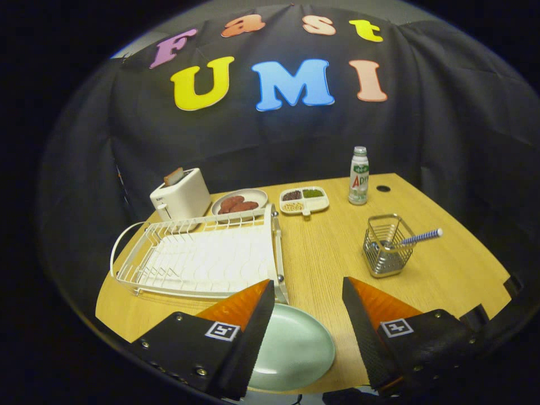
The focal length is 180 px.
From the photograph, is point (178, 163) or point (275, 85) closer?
point (275, 85)

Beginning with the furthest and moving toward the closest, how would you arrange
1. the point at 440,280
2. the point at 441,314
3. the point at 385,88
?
the point at 385,88, the point at 440,280, the point at 441,314

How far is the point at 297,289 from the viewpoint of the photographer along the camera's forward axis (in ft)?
0.97

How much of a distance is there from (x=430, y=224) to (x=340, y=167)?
545 mm

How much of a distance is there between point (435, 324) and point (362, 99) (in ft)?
3.16

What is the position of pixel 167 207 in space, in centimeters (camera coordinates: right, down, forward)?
(-30.0, 1.2, 47.7)

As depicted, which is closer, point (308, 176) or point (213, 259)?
point (213, 259)

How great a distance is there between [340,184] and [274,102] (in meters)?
0.50

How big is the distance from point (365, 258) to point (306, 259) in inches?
4.87

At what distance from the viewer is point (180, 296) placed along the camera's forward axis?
0.31 metres

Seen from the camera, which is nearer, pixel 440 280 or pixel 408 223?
pixel 440 280

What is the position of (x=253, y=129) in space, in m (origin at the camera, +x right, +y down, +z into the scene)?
(-0.085, -0.361, 0.746)

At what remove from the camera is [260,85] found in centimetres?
65.7

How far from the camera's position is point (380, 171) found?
0.81 m

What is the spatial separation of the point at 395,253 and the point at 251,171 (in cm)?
69.8

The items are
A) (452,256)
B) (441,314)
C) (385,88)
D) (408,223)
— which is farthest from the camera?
(385,88)

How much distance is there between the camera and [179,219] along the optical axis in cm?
50.0

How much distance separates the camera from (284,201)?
0.58 meters

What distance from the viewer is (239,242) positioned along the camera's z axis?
430mm

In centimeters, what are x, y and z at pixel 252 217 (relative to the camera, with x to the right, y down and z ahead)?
(-4.8, 4.5, 48.9)

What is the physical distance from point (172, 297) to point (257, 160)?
2.244 feet

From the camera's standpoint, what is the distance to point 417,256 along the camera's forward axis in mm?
272

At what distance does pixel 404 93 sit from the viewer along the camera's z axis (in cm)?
60.7
